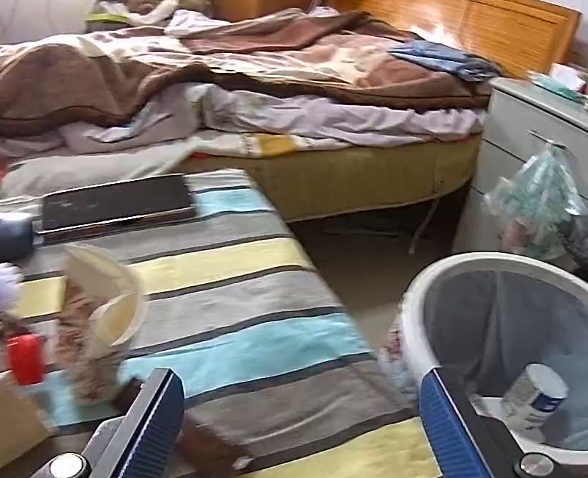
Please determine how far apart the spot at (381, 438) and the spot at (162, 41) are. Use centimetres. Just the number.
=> 176.4
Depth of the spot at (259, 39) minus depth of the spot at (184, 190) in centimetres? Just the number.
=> 121.9
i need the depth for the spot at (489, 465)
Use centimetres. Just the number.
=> 7.4
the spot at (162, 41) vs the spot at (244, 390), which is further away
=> spot at (162, 41)
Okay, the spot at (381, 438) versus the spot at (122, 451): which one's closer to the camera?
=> spot at (122, 451)
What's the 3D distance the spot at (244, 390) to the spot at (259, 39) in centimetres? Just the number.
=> 166.5
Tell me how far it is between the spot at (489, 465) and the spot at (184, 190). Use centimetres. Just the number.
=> 41.4
